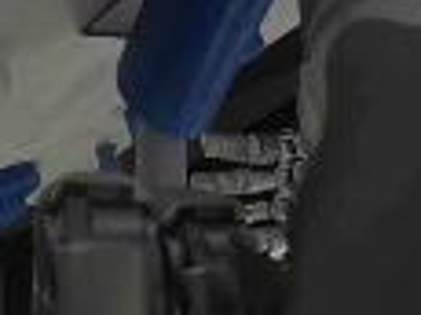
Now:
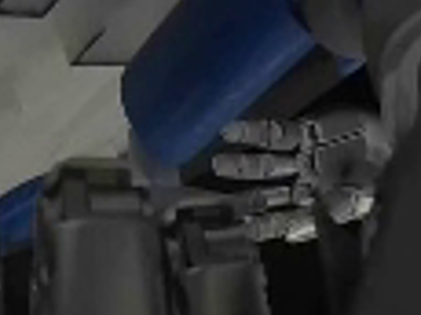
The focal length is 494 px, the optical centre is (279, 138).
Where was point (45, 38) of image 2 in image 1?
out of view
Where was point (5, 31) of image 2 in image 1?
out of view
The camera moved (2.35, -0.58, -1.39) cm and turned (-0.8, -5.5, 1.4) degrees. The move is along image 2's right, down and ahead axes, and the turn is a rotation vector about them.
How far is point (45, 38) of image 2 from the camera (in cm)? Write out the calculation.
In image 1: out of view, so can't triangulate
Estimated depth ≈ 16.7 cm
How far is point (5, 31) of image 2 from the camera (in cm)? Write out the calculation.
In image 1: out of view, so can't triangulate
Estimated depth ≈ 15.0 cm
